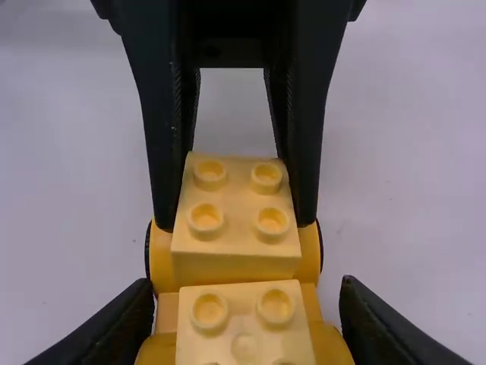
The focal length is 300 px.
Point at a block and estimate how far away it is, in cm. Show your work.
Location: (247, 323)
Opposite edges: (178, 322), (307, 322)
Size in pixels = 307 − 178 = 129 px
Physical size ≈ 3.0 cm
Distance = focal length × physical size ÷ size in pixels = 300 × 3.0 ÷ 129 = 7.0 cm
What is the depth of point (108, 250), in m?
0.128
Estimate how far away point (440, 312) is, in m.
0.111
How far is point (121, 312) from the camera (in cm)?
7.0
